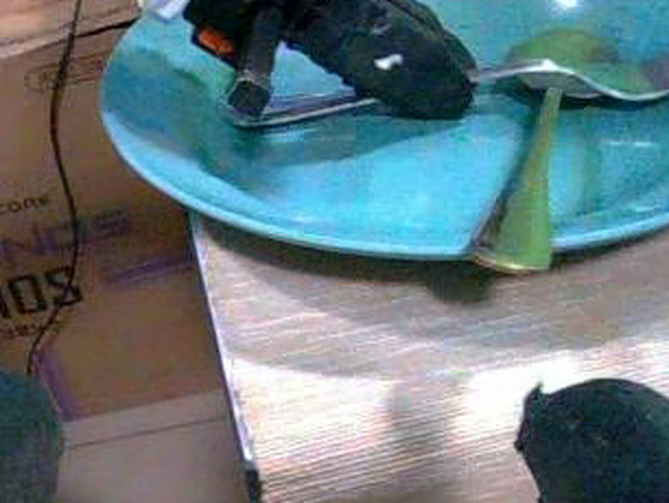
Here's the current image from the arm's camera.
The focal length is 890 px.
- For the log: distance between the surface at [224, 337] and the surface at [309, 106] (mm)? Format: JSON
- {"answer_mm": 113}
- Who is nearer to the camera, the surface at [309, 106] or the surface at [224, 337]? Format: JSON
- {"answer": "surface at [224, 337]"}
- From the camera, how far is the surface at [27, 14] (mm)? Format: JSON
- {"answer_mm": 858}
